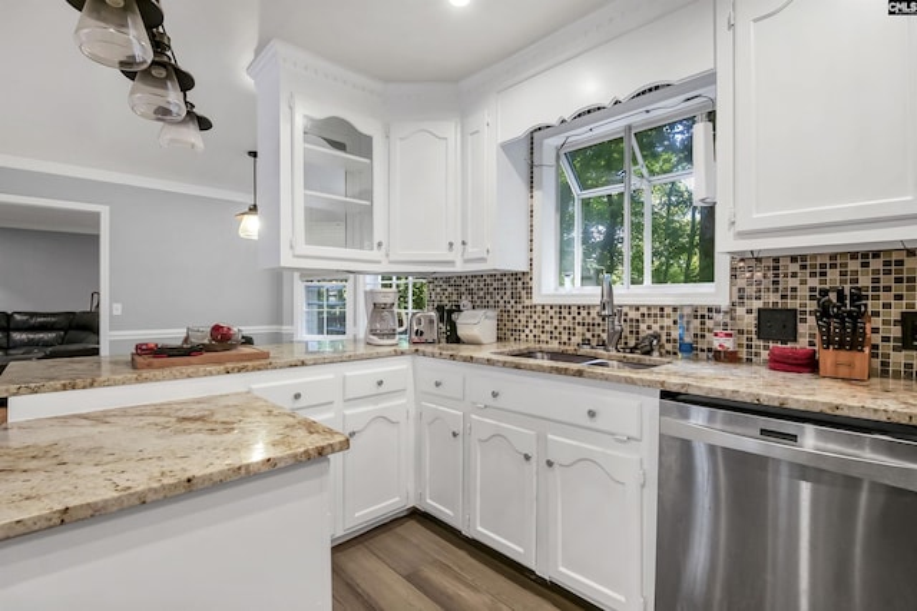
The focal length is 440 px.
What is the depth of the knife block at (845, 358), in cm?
140.7
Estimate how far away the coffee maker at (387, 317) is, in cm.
254.1
